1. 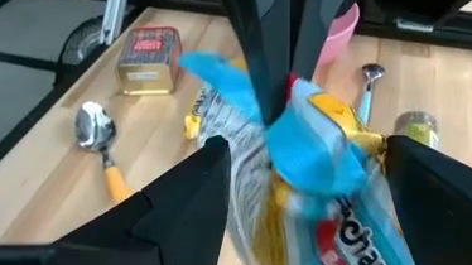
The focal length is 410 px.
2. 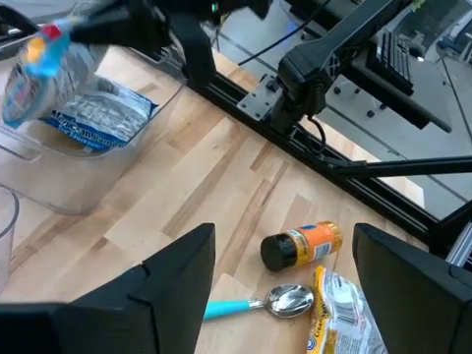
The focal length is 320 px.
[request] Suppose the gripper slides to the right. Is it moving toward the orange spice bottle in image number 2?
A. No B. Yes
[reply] B
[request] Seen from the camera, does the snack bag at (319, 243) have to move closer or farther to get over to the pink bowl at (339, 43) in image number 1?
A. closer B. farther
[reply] B
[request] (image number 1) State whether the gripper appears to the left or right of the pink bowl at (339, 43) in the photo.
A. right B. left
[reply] B
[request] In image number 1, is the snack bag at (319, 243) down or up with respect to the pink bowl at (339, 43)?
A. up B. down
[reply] B
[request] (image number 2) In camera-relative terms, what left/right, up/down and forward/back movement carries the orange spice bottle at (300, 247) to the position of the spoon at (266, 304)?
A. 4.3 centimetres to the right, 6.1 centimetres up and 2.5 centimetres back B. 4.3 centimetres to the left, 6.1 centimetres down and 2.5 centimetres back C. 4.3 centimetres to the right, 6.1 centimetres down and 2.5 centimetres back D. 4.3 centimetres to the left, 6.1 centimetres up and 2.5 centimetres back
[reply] B
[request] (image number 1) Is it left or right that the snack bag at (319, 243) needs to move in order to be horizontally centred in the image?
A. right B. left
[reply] B
